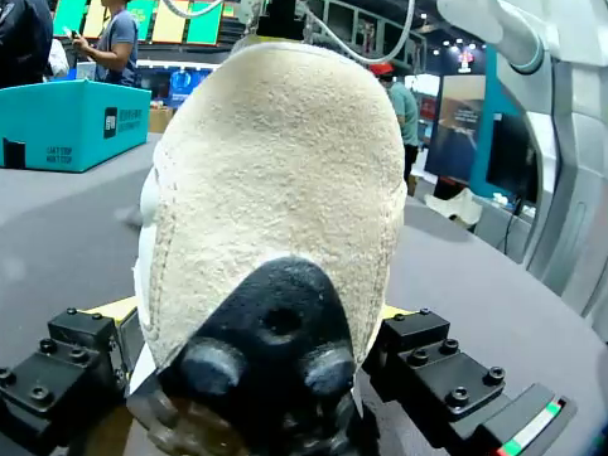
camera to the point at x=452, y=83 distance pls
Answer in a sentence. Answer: Seen from the camera, the point at x=452, y=83 lies at a depth of 3289 mm.
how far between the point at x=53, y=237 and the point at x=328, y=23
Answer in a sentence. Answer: Between the point at x=53, y=237 and the point at x=328, y=23, the distance is 2635 mm.
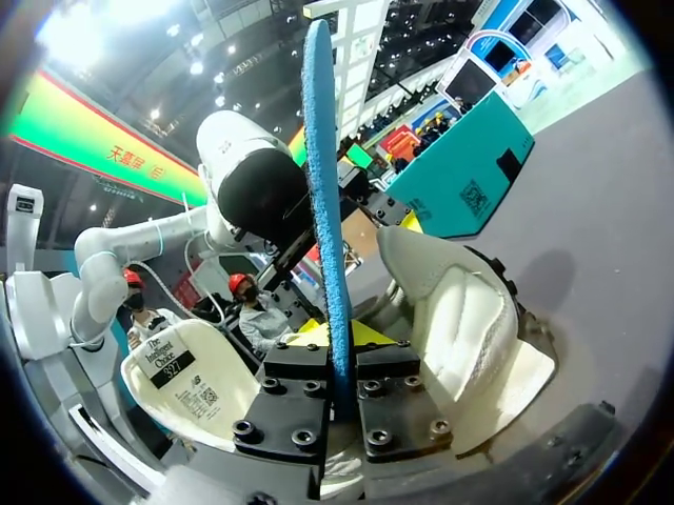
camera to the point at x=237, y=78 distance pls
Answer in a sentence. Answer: Seen from the camera, the point at x=237, y=78 lies at a depth of 4005 mm.
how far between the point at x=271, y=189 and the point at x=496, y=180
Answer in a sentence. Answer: Between the point at x=271, y=189 and the point at x=496, y=180, the distance is 331 mm.
